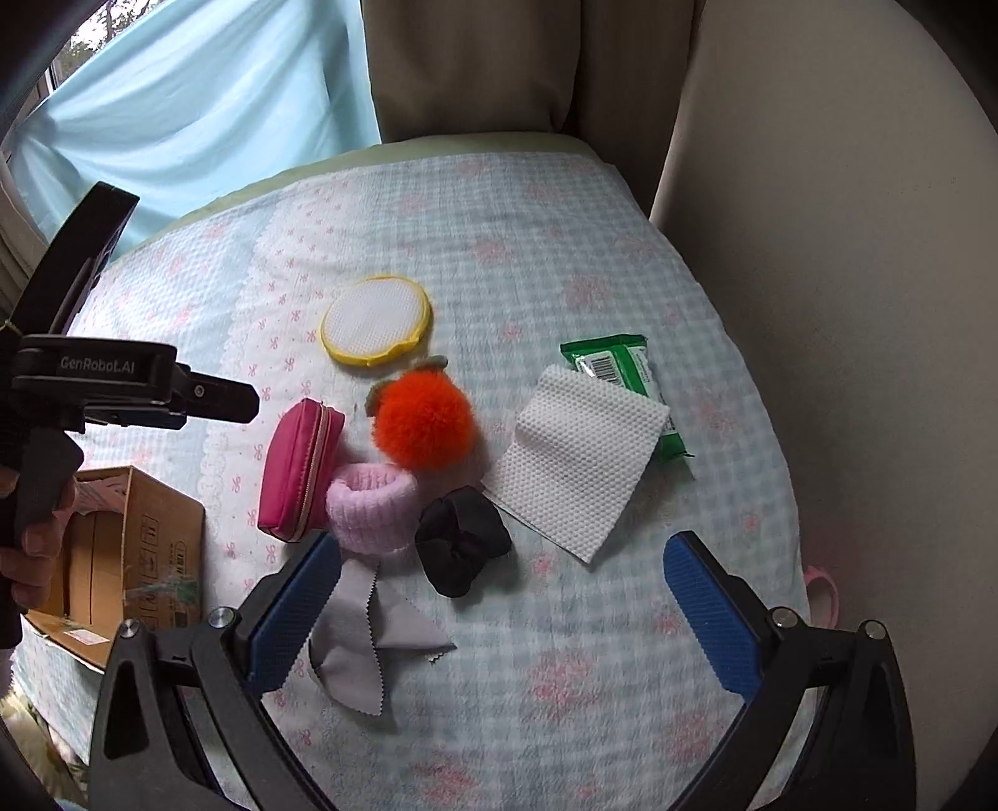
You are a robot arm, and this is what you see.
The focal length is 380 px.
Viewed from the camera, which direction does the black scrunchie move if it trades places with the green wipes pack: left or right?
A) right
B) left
A
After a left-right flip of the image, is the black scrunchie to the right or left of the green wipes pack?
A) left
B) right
B
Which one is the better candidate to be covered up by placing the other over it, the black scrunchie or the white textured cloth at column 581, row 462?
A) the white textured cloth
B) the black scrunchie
B
